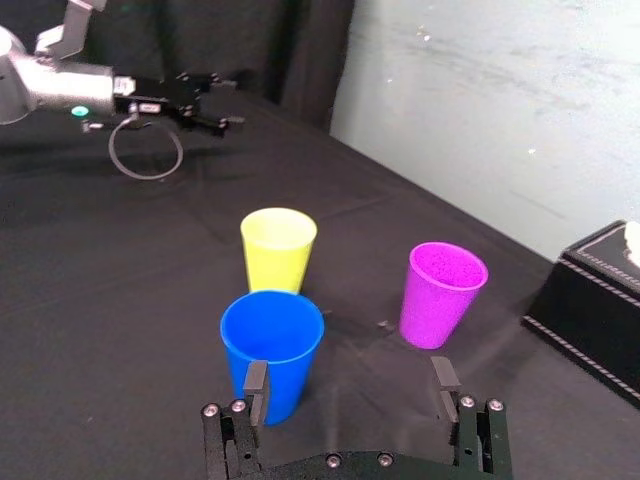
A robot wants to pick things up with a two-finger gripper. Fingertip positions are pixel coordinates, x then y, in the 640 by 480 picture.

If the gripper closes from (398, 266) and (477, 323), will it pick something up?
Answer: Yes

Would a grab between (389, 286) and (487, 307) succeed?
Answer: Yes

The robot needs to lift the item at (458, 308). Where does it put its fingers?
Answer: [[392, 273], [486, 310]]

